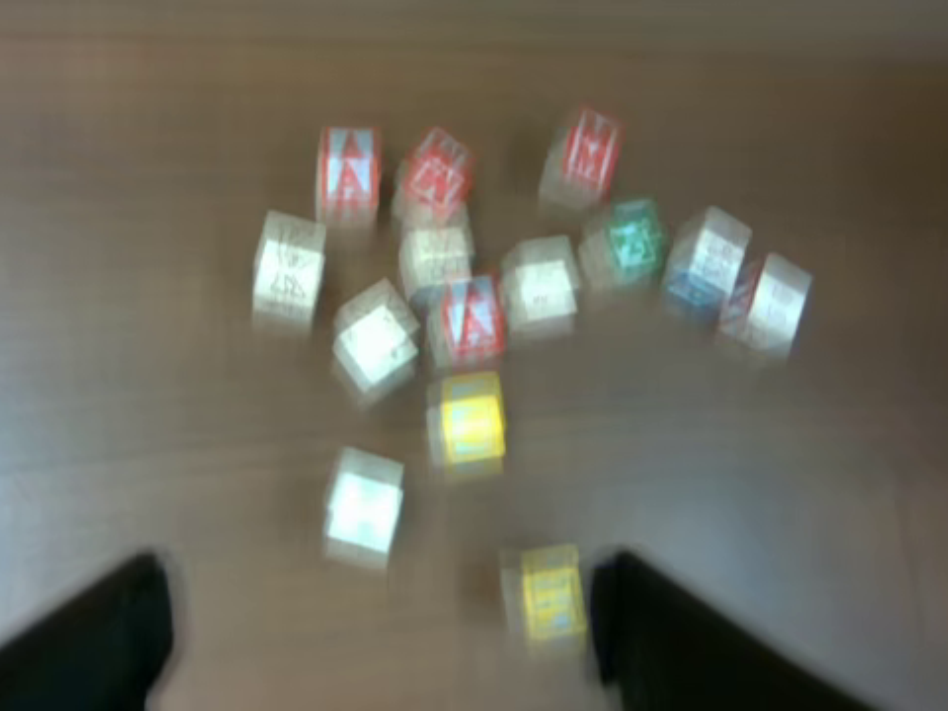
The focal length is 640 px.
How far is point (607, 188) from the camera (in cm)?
35.6
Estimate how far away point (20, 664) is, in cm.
6.2
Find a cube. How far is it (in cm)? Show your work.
Position in the image: (364, 494)
Opposite edges: (350, 561), (376, 457)
Apparent size = sqrt((376 - 350)^2 + (561 - 457)^2) = 107 px
True size ≈ 5.3 cm
Depth = focal length * true size / apparent size = 640 * 5.3 / 107 = 31.7 cm
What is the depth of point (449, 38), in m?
0.389
